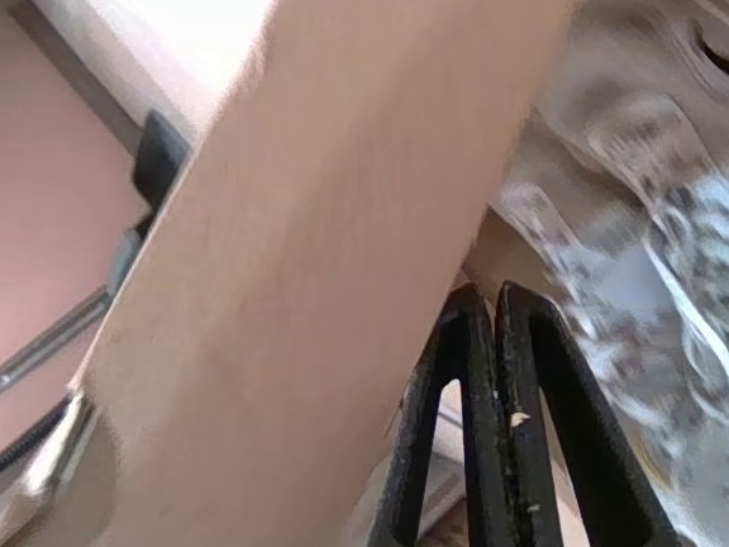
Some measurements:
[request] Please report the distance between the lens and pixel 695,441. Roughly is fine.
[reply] Its depth is about 302 millimeters.
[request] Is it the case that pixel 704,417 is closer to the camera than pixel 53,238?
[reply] yep
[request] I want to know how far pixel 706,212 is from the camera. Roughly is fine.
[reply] Close to 283 millimeters.
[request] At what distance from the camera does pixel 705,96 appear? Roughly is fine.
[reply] About 274 millimeters.
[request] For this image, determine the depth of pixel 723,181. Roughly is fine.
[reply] It's roughly 276 millimeters from the lens.
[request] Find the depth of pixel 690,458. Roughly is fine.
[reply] 303 millimeters from the camera.
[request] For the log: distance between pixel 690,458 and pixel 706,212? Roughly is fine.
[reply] Roughly 95 millimeters in a straight line.
